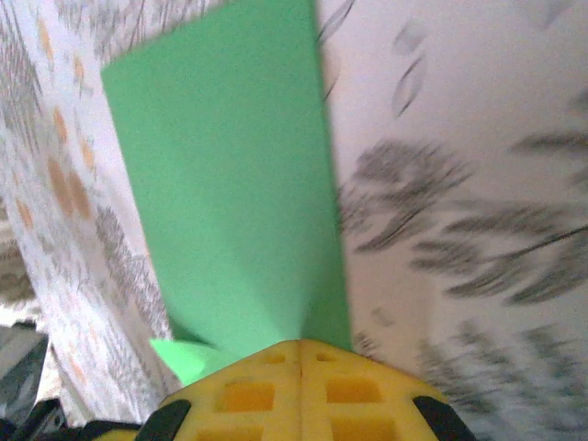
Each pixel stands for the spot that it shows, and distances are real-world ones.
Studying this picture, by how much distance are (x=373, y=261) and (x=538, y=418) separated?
0.036 m

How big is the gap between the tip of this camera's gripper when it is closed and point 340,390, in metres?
0.023

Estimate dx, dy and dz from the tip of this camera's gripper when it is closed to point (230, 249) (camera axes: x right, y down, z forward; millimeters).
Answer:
(-21, -27, 12)

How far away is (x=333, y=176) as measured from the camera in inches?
2.79

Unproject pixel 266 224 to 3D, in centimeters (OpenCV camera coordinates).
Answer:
(-0.7, 0.1, 9.0)

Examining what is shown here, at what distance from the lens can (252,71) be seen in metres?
0.078

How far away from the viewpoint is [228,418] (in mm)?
58

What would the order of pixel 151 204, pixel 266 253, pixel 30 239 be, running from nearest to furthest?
1. pixel 266 253
2. pixel 151 204
3. pixel 30 239

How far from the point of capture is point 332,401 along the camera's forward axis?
7.2 centimetres

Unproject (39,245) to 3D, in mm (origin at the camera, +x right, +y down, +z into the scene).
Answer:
(-267, 27, 369)

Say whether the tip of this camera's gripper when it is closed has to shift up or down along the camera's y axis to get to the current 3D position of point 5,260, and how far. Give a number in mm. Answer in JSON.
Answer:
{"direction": "down", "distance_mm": 28}

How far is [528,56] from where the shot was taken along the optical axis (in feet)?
0.144

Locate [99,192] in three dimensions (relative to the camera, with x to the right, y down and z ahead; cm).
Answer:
(-9.8, -1.4, 17.8)

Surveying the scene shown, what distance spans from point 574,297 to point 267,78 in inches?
2.58

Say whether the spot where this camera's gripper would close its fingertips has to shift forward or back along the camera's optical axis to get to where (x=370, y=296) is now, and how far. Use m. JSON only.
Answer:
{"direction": "back", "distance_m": 0.021}

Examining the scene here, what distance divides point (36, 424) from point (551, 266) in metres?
0.240

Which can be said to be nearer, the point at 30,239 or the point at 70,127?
the point at 70,127

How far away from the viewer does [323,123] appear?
0.225 ft

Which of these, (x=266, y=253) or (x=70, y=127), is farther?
(x=70, y=127)

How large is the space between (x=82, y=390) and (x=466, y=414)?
1.797ft

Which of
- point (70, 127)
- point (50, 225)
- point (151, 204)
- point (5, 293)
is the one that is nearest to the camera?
point (151, 204)

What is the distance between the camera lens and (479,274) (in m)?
0.056

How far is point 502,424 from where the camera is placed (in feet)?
0.198

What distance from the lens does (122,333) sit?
22.6 cm

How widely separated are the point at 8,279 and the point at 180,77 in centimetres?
64.6

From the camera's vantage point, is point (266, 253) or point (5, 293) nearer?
point (266, 253)

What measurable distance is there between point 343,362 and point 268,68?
0.209ft
